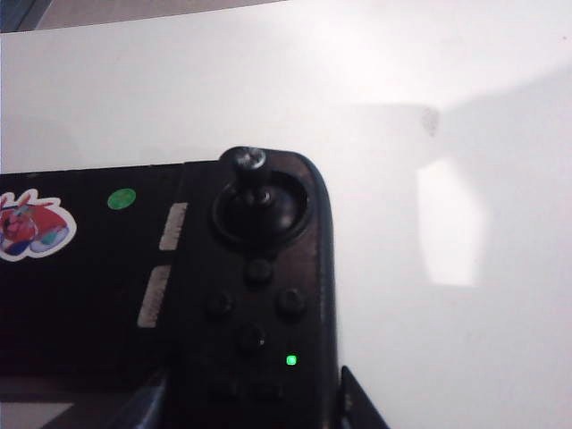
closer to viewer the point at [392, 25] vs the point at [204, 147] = the point at [204, 147]
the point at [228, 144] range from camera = 18.8 cm
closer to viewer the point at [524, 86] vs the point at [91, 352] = the point at [91, 352]
